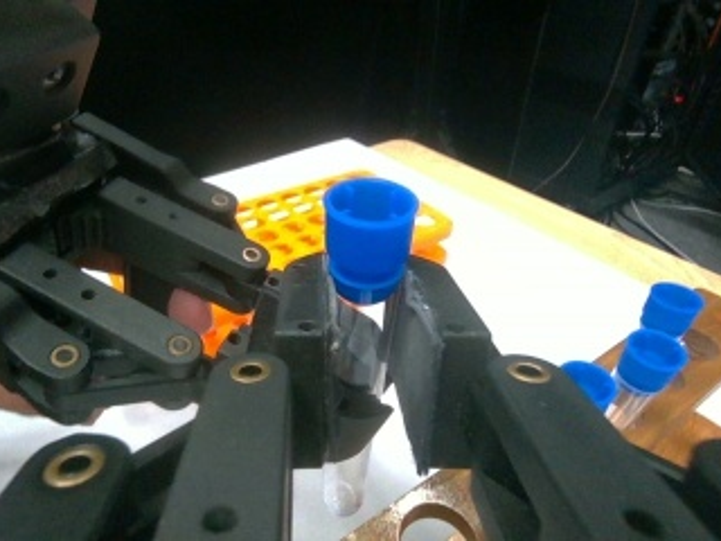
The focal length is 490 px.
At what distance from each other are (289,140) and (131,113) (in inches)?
18.15

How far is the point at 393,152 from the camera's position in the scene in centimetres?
66.1

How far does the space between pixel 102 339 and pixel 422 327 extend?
0.070 meters

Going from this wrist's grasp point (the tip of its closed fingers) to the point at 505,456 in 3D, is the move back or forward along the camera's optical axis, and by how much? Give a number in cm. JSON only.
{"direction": "back", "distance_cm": 4.5}

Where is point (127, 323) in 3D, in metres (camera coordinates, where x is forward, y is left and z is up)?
(0.100, 0.050, -0.011)

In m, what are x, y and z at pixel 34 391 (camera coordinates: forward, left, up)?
(0.098, 0.070, -0.026)

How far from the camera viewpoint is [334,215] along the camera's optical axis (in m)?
0.071

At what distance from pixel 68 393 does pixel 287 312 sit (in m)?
0.056

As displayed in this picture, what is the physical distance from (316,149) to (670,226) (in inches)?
62.14

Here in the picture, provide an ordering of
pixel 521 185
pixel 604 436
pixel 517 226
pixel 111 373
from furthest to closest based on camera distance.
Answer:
pixel 521 185 → pixel 517 226 → pixel 111 373 → pixel 604 436

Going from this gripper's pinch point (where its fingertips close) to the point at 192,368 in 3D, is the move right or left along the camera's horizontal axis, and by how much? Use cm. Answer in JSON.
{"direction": "left", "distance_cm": 3.3}

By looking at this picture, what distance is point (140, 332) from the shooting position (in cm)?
10.0

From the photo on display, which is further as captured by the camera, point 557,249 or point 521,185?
point 521,185

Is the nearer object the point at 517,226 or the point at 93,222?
the point at 93,222

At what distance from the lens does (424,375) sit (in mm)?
77

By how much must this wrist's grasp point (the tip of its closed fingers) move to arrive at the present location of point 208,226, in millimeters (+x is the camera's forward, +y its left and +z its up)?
(15, 38, 18)

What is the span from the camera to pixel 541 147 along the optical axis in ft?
5.096

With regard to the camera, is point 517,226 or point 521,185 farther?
point 521,185

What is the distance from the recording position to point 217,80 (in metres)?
1.094

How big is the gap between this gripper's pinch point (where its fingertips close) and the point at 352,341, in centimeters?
2.6

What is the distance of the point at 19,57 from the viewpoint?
0.094m

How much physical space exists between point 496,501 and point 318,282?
1.67 inches

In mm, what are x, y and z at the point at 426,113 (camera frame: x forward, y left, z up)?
(1613, -211, 508)

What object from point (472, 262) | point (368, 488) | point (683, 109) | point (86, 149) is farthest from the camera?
point (683, 109)

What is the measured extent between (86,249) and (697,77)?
7.117ft

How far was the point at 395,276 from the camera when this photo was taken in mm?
79

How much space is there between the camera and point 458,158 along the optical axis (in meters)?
1.708
